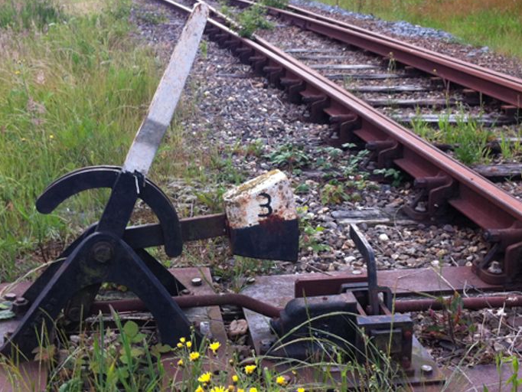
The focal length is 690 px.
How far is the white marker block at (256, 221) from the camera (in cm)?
222.9
